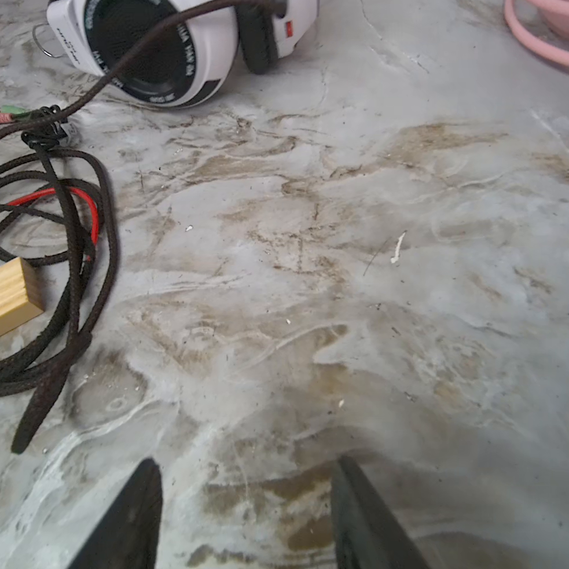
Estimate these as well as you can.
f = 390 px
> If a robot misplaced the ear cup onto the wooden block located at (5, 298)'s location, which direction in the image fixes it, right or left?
Right
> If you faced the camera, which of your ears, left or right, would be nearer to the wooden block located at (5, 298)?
Right
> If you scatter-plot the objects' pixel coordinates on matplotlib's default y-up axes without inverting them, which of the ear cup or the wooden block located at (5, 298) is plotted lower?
The ear cup
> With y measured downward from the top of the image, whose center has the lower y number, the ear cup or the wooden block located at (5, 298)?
The ear cup
